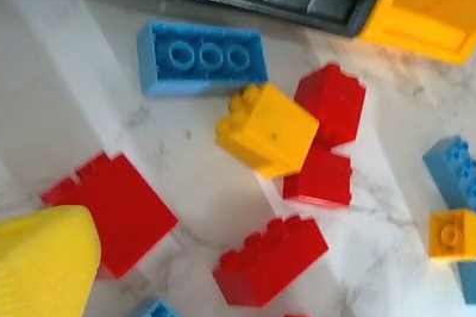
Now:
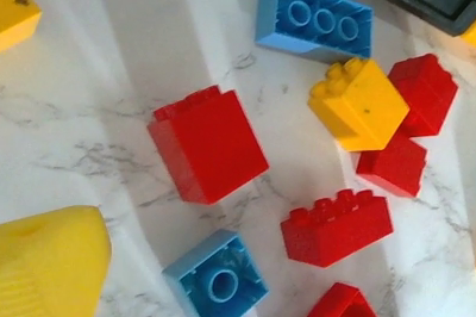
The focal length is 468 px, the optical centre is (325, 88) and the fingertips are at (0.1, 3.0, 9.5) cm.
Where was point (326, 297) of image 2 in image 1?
out of view
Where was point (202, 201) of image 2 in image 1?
[112, 277]
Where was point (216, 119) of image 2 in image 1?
[110, 186]
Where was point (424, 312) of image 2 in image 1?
out of view
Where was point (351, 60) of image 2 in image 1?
[248, 88]
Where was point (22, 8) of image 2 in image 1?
out of view
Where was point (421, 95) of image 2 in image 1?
[330, 106]
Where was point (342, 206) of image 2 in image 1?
[270, 239]
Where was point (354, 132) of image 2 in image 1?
[267, 160]
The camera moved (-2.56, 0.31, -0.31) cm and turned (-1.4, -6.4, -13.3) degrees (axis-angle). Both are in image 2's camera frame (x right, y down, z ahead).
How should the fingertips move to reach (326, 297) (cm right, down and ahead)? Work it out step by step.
Match in image 1: out of view, so can't triangulate
Depth by eye ≈ 24.1 cm
Right of the camera = (x - centre x) * depth / focal length = (326 - 325) * 24.1 / 468 = 0.1 cm
Down from the camera = (y - centre y) * depth / focal length = (297 - 88) * 24.1 / 468 = 10.8 cm
Offset = (right, down, depth) - fingertips = (0.1, 10.8, 24.1) - (0.1, 3.0, 9.5) = (0.0, 7.8, 14.6) cm
If I closed now, would that point be between the fingertips? no
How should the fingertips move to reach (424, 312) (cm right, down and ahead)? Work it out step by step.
Match in image 1: out of view, so can't triangulate
Depth by eye ≈ 28.9 cm
Right of the camera ≈ 6.2 cm
Down from the camera ≈ 14.0 cm
Offset = (right, down, depth) - fingertips = (6.2, 14.0, 28.9) - (0.1, 3.0, 9.5) = (6.1, 11.0, 19.4) cm
If I closed now, would that point be between the fingertips? no
